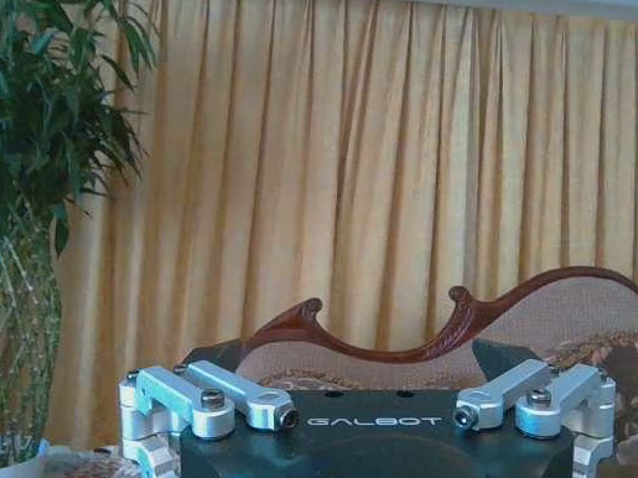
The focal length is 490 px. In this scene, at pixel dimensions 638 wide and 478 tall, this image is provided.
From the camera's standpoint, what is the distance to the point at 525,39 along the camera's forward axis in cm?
244.7

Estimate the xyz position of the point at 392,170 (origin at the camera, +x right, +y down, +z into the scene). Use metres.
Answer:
(0.362, -0.339, 2.398)

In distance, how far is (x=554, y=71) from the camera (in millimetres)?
2469

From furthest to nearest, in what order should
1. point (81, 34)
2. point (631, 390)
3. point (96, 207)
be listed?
point (96, 207) > point (81, 34) > point (631, 390)

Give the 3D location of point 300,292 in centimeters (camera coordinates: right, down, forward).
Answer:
(-8.9, 26.2, 238.3)

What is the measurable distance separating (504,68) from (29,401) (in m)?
2.534

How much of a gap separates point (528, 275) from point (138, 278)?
1913 mm

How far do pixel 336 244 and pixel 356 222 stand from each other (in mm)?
154

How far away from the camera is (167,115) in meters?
2.368

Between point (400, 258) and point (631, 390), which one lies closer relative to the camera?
point (631, 390)

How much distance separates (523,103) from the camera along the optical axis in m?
2.435

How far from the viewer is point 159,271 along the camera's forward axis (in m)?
2.356

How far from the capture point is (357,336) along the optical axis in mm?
2379

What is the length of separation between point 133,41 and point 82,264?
3.437 ft

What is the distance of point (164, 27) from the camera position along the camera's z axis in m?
2.378

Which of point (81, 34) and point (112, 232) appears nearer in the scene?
point (81, 34)

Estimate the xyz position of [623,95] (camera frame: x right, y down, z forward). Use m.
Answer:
(1.585, -0.745, 2.465)

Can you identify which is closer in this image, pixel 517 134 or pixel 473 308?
pixel 473 308

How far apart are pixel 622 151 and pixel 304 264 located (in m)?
1.736

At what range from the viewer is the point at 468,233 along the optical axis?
237.6 centimetres

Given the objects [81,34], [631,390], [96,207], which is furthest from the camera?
[96,207]

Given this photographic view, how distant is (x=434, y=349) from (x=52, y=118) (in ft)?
5.145

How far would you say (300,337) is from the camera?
181.2 centimetres
